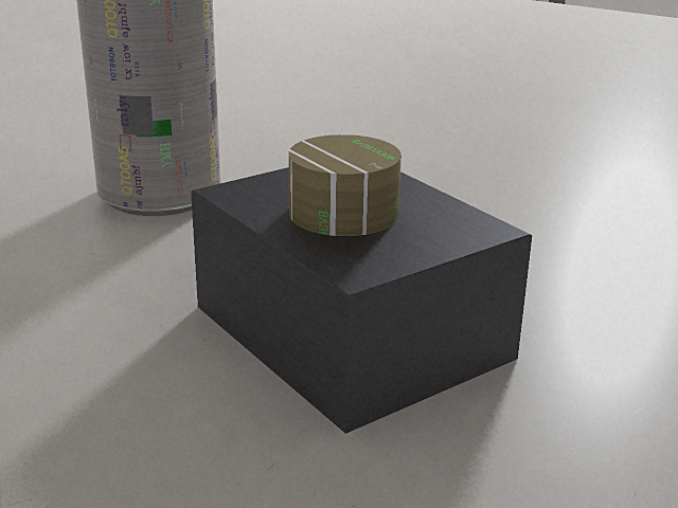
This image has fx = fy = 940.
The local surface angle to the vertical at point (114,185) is 0 degrees.
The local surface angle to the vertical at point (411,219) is 90 degrees.
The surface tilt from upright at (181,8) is 0 degrees.
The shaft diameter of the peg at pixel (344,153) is 1.3 in.
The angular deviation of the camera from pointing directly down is 64 degrees.
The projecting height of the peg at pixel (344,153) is 0.8 in.
